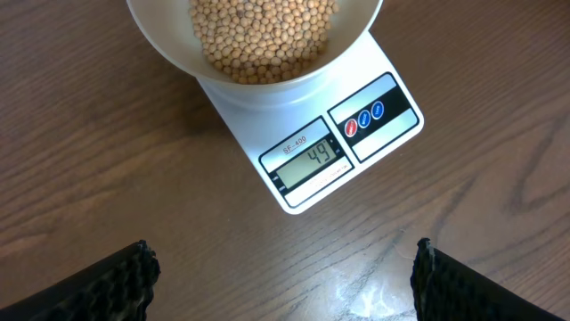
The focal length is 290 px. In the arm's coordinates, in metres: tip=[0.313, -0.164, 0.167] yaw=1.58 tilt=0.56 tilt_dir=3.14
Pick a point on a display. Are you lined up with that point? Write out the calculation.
Display: at (319, 155)
Spot straight below the gripper: (283, 217)
Gap right in the image ≈ 0.030 m
Gap up in the image ≈ 0.056 m
Image right, in the arm's axes = (cos(yaw), sin(yaw)) = (cos(1.58), sin(1.58)) = (-0.009, 1.000)
Image up, in the arm's axes = (-sin(yaw), cos(yaw)) = (-1.000, -0.009)
Move = gap right · image right + gap up · image up = 0.030 · (-0.009, 1.000) + 0.056 · (-1.000, -0.009) = (-0.056, 0.029) m
Goal = tip + move = (0.313, -0.164) + (-0.056, 0.029) = (0.257, -0.135) m
Distance to move = √((-0.056)² + 0.029²) = 0.063 m
Lined up (within 0.02 m)? 0.063 ≥ 0.02, so no
